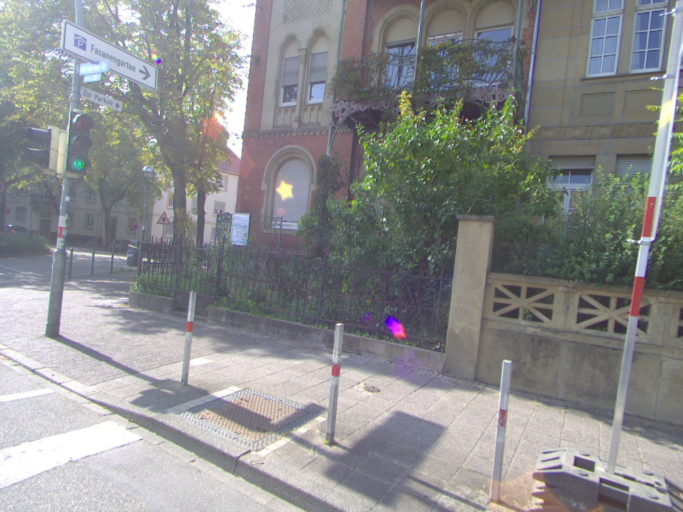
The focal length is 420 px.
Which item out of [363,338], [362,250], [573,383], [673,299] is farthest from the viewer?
[362,250]

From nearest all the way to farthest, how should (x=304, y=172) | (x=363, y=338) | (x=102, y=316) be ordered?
(x=363, y=338)
(x=102, y=316)
(x=304, y=172)

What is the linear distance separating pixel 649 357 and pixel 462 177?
291cm

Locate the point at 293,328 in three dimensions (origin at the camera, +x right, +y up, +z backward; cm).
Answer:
(-78, -112, -668)

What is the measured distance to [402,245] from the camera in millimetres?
6310

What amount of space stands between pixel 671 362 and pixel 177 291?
7504 mm

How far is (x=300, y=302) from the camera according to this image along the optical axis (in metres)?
8.54

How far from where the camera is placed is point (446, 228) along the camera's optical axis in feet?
20.1

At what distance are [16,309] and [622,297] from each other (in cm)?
938

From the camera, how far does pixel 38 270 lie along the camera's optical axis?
49.6ft

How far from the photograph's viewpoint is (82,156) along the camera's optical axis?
549cm

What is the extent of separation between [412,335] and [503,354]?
125 centimetres

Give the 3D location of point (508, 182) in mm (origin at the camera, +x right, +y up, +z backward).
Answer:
(2218, 945, -5767)

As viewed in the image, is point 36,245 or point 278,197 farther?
point 36,245

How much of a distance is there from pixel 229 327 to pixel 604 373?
549 cm

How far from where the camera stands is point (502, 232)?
697cm

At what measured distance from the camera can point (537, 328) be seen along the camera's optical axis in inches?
206

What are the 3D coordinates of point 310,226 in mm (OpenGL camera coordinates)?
(-790, 703, -10564)

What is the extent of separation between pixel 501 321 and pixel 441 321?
107cm

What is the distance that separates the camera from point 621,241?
4957 millimetres

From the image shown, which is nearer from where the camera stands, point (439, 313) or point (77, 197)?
point (439, 313)

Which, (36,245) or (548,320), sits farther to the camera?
(36,245)

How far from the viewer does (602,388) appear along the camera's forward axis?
4.84 meters
